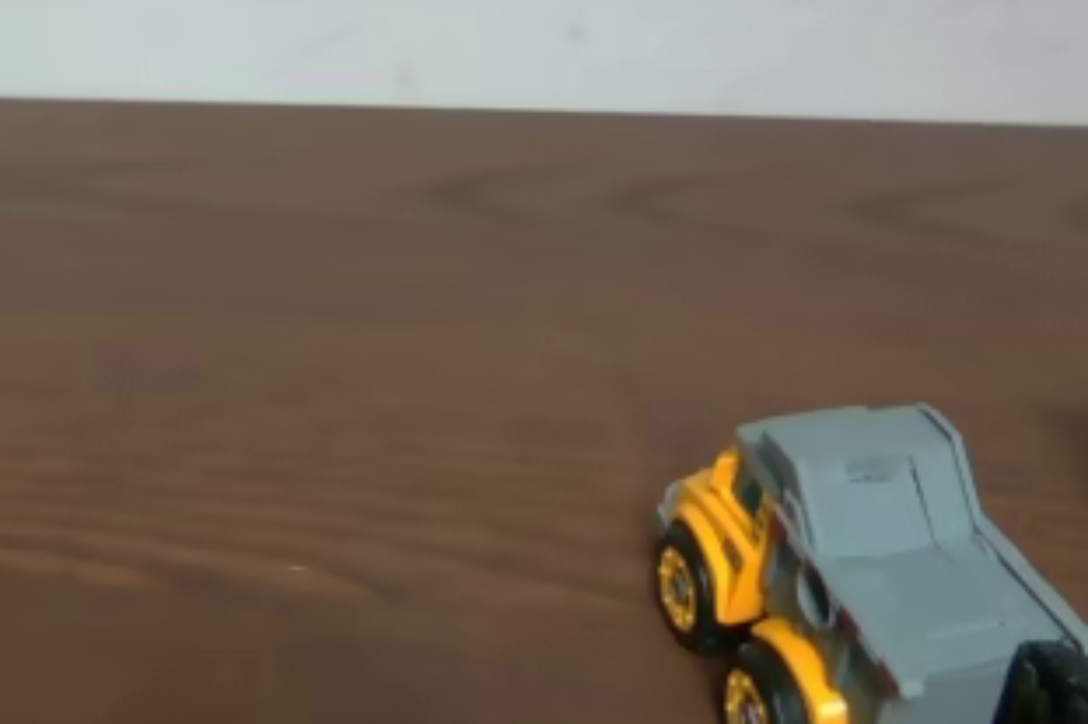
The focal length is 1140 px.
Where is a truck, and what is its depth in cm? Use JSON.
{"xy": [837, 568], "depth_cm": 24.9}
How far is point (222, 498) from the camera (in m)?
0.36
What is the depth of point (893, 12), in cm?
56.8
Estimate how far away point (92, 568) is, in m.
0.34
